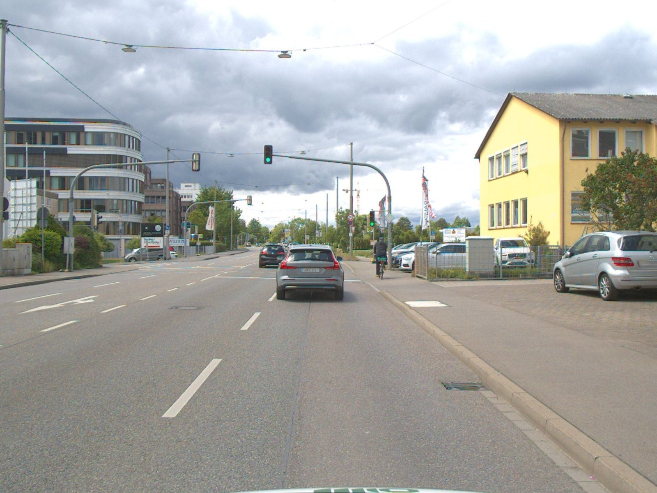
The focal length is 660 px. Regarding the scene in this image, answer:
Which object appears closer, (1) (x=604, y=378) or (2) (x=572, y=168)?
(1) (x=604, y=378)

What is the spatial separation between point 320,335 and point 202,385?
4.33 meters

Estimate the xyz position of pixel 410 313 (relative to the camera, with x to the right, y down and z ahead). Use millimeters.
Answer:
(1766, 1372, 14299)

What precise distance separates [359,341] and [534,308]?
5728 mm

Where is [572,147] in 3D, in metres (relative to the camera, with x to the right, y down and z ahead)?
(13.07, -5.07, 35.43)

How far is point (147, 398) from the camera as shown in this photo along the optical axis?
22.2ft

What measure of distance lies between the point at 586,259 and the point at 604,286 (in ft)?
3.72

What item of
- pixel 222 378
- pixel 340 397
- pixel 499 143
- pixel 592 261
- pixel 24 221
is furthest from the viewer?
pixel 499 143

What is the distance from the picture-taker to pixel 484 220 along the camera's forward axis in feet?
162

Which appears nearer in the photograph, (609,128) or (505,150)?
(609,128)

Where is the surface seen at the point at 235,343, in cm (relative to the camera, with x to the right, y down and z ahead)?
(-148, 147, 1062)

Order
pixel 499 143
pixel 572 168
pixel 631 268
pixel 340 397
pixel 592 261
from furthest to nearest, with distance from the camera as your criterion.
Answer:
1. pixel 499 143
2. pixel 572 168
3. pixel 592 261
4. pixel 631 268
5. pixel 340 397

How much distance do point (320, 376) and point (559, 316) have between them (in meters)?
7.08

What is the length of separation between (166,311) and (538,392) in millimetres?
10533

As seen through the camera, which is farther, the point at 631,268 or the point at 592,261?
the point at 592,261

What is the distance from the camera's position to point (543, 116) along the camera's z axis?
126 feet

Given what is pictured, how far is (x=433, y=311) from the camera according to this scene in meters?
14.4

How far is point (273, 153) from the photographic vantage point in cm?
3621

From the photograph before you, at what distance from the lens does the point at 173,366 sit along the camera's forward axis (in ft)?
27.8

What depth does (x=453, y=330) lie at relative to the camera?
11290 mm

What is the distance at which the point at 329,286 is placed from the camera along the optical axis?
1699 centimetres

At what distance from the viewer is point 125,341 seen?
34.3ft

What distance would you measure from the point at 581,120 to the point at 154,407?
112 ft
